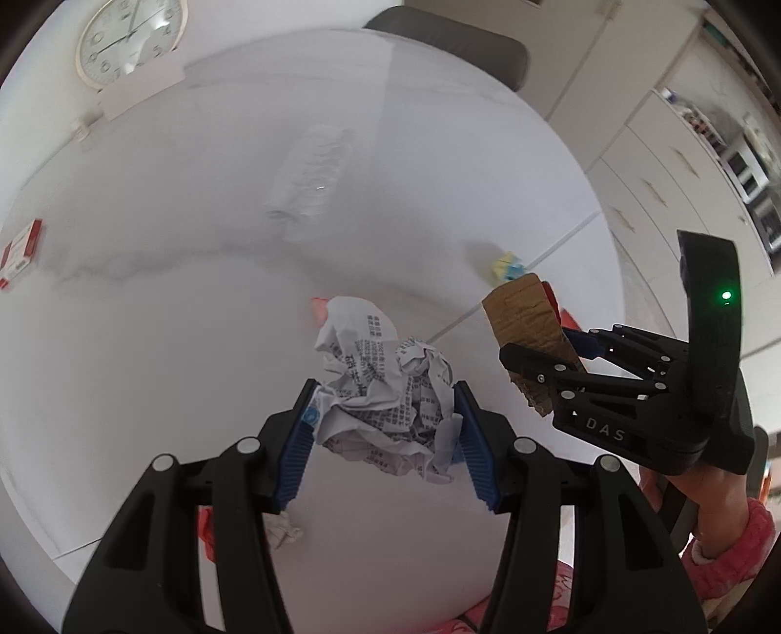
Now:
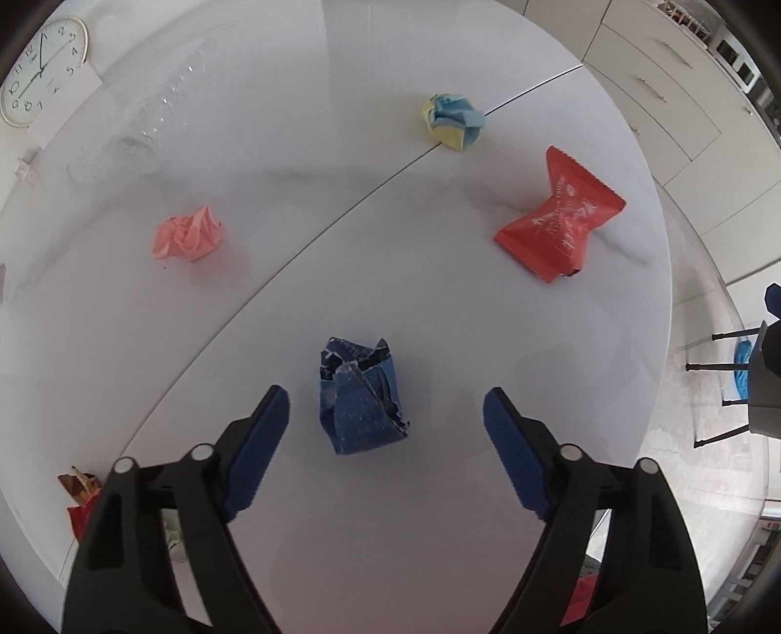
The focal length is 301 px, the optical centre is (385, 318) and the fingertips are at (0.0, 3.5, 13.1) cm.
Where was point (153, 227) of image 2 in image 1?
[299, 297]
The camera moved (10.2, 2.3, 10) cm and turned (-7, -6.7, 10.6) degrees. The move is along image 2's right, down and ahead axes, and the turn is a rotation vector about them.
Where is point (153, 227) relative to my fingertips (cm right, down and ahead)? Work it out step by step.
In image 1: (299, 297)
Lens distortion: too large to triangulate
Depth ≈ 14.5 cm
Right of the camera ≈ -15.0 cm
Down from the camera ≈ -5.8 cm
From the fingertips = (right, down, depth) − fingertips = (-15.0, -5.8, 14.5) − (0.0, 3.5, 13.1) = (-15.0, -9.3, 1.4) cm
Would closing now pinch that exact spot? no
